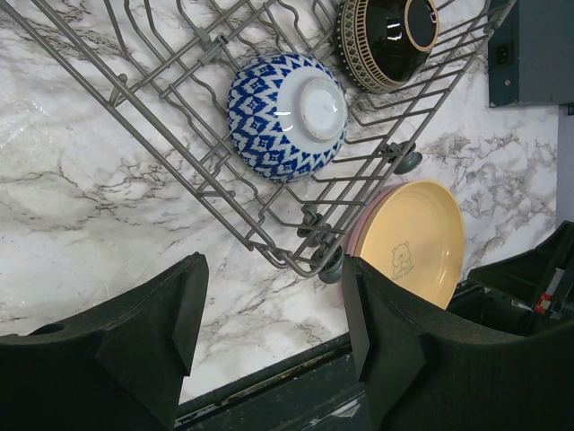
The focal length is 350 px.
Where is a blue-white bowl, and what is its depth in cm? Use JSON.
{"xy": [285, 99], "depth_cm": 26.9}
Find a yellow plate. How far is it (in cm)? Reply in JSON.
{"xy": [411, 238], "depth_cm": 43.6}
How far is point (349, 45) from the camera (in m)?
0.34
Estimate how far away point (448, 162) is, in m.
0.49
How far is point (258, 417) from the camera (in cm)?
35.7
